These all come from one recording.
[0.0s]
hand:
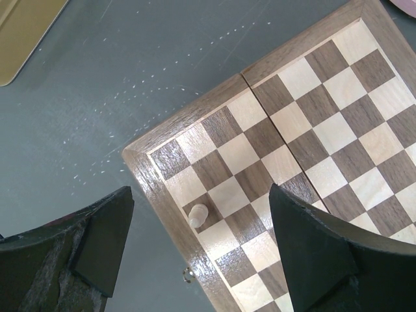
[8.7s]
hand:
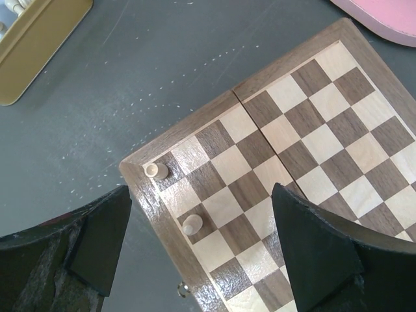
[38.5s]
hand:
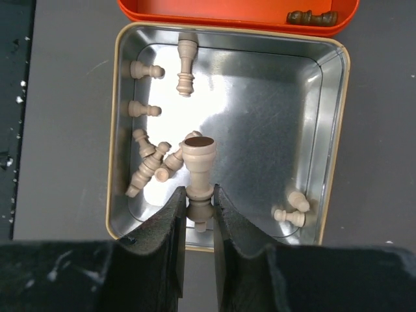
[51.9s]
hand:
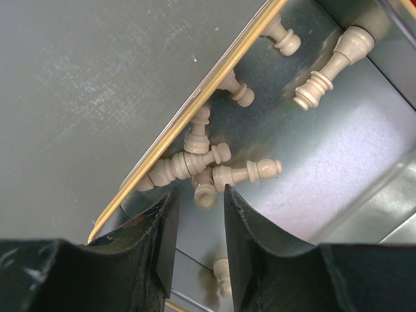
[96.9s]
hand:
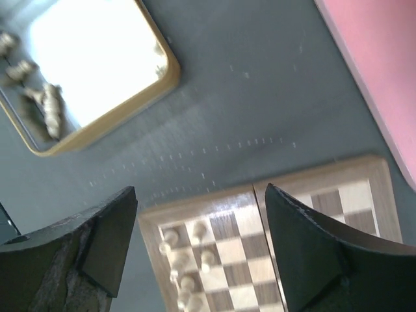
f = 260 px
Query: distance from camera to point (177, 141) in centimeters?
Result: The camera is 31.3 cm from point (177, 141).
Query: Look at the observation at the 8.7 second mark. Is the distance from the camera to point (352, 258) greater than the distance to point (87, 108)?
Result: No
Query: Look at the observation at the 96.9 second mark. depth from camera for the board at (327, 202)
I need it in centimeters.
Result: 27.8 cm.
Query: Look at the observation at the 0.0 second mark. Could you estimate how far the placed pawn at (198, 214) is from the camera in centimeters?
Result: It's about 21.9 cm away.
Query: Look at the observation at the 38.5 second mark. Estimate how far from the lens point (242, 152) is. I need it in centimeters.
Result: Roughly 25.5 cm from the viewpoint.
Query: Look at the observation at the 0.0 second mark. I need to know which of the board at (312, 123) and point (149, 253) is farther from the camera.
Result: Point (149, 253) lies farther out.
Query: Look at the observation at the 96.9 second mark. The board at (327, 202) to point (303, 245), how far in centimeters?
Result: Straight line: 20.8 cm.
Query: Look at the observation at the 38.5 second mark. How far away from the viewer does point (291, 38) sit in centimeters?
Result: About 19.4 cm from the camera.
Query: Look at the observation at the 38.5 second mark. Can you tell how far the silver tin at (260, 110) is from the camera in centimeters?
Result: 24.9 cm from the camera.
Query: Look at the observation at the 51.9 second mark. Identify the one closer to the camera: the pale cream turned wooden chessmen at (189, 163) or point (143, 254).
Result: Closer: point (143, 254)
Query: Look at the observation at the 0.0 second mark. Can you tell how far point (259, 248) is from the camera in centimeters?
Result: Looks like 24.4 cm.
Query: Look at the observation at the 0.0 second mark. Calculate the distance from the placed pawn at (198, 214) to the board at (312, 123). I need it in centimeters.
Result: Looks like 13.6 cm.
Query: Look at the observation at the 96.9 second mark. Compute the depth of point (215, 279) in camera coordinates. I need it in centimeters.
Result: The depth is 30.5 cm.
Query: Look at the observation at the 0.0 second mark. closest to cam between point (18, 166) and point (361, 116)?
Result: It's point (361, 116).
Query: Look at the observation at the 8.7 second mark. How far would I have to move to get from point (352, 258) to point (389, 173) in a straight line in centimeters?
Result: Roughly 21.7 cm in a straight line.
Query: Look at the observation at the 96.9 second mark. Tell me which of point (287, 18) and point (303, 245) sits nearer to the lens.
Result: It's point (303, 245).
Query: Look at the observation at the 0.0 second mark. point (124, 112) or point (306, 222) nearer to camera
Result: Point (306, 222), I think.
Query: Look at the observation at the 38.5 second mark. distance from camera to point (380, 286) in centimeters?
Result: Point (380, 286) sits about 3.1 cm away.
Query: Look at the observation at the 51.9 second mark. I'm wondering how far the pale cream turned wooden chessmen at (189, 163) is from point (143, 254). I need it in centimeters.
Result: That's roughly 9.3 cm.
